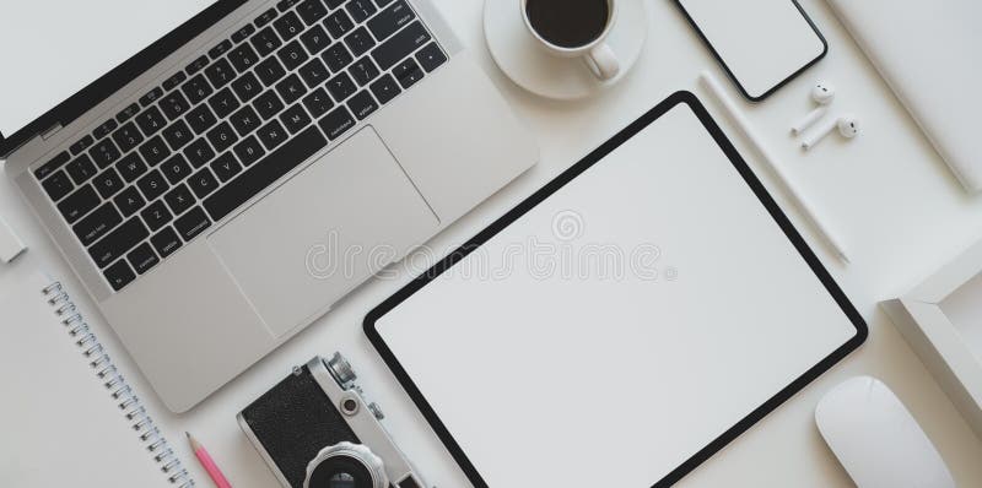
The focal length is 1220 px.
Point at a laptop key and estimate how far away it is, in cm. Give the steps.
Pixel: (265, 173)
Endpoints: (208, 212), (320, 134)
Span in pixels = √((320 − 208)² + (212 − 134)²) = 136 px
Actual span ≈ 9.2 cm
Distance = focal length × actual span ÷ span in pixels = 1220 × 9.2 ÷ 136 = 82.5 cm
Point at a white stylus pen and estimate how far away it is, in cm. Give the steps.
Pixel: (770, 162)
Endpoints: (703, 71), (846, 263)
Span in pixels = √((846 − 703)² + (263 − 71)²) = 239 px
Actual span ≈ 16.5 cm
Distance = focal length × actual span ÷ span in pixels = 1220 × 16.5 ÷ 239 = 84.2 cm
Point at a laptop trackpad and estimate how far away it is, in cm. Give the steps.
Pixel: (324, 232)
Endpoints: (241, 288), (405, 175)
Span in pixels = √((405 − 241)² + (288 − 175)²) = 199 px
Actual span ≈ 13.4 cm
Distance = focal length × actual span ÷ span in pixels = 1220 × 13.4 ÷ 199 = 82.2 cm
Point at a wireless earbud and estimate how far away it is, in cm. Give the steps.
Pixel: (840, 124)
Endpoints: (802, 141), (857, 122)
Span in pixels = √((857 − 802)² + (141 − 122)²) = 58 px
Actual span ≈ 4.1 cm
Distance = focal length × actual span ÷ span in pixels = 1220 × 4.1 ÷ 58 = 86.2 cm
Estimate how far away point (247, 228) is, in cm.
81.5
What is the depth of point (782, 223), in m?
0.838
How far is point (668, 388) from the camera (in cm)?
83.6
